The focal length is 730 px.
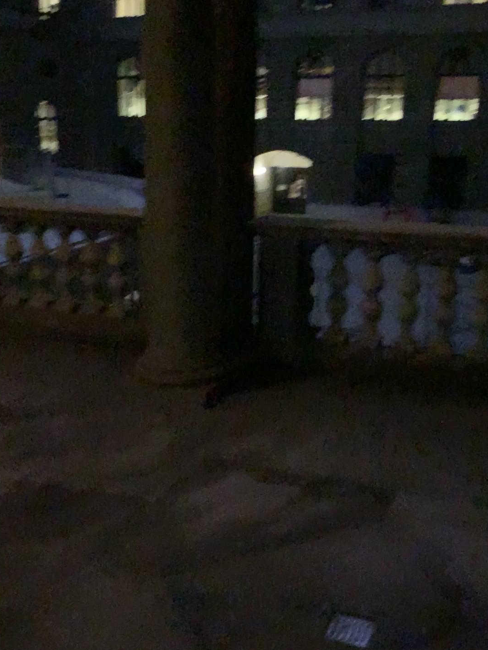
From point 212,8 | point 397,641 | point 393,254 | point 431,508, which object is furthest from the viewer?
point 393,254

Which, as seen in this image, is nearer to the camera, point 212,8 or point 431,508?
point 431,508

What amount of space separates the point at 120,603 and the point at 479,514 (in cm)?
154

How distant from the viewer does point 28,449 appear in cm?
367

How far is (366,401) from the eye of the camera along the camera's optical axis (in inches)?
170

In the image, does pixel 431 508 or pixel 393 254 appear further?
pixel 393 254

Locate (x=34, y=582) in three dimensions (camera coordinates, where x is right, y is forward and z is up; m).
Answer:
(-0.75, 2.64, -0.92)

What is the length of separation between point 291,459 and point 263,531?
67cm

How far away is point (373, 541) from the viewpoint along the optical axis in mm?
2914

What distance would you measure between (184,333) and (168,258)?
469 millimetres

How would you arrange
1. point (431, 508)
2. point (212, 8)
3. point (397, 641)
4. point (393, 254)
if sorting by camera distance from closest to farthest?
point (397, 641)
point (431, 508)
point (212, 8)
point (393, 254)

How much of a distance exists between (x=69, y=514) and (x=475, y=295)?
267 cm

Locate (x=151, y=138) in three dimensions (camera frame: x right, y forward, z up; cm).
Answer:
(-51, 399, 103)

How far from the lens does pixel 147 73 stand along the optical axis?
153 inches

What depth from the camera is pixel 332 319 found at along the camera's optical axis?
15.4 feet

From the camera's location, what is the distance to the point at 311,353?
188 inches

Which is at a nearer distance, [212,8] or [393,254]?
[212,8]

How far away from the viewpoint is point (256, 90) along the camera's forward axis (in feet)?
14.6

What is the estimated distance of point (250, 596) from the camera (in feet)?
8.46

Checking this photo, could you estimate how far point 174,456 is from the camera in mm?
3623

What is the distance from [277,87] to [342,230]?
1039 mm

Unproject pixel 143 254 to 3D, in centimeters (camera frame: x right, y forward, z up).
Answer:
(-57, 418, 40)

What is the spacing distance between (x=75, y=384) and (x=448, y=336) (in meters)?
2.37
